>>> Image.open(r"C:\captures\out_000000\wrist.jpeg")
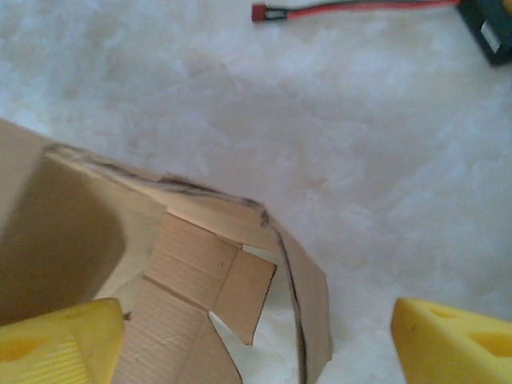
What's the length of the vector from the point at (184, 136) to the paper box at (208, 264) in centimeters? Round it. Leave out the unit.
10
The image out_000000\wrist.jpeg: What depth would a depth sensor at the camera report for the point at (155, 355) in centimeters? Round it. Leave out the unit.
20
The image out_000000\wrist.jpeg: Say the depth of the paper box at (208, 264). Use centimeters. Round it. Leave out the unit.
21
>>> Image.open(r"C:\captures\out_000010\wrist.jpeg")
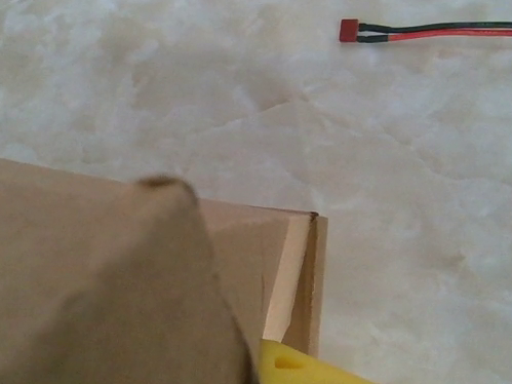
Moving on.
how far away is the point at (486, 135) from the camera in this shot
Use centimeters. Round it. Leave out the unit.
23
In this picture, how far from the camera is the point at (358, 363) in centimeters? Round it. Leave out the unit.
20
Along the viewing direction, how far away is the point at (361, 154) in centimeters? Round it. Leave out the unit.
24
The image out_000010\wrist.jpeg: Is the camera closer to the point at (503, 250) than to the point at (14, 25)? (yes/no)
Yes.
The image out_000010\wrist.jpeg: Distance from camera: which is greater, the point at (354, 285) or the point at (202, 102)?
point at (202, 102)
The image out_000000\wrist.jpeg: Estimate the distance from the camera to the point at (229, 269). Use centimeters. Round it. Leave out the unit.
21
